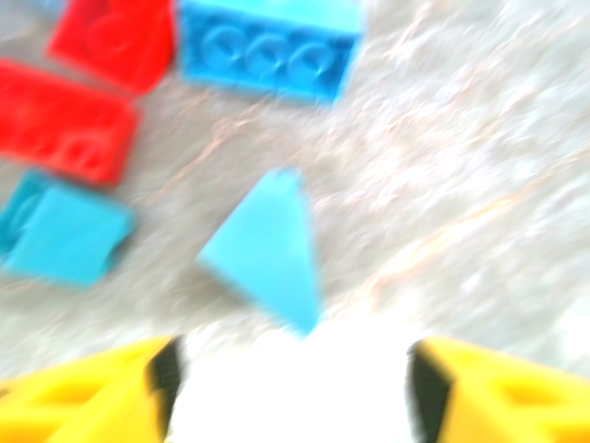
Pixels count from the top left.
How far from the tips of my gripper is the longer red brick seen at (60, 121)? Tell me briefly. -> Roughly 11.5cm.
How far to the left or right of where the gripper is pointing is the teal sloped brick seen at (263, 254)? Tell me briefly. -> 1.1cm left, more or less.
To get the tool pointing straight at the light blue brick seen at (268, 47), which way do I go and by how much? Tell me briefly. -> 1.1cm left and 7.2cm up, then it's aligned.
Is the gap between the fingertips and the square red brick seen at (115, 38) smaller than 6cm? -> Nope.
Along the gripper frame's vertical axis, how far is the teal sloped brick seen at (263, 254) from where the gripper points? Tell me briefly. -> Roughly 0.8cm up.
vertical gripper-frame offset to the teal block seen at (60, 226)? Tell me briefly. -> Move 1.8cm up.
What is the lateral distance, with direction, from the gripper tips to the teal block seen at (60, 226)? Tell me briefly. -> 8.0cm left or so.
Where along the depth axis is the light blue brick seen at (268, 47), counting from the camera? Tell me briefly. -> 13.8cm from the camera.
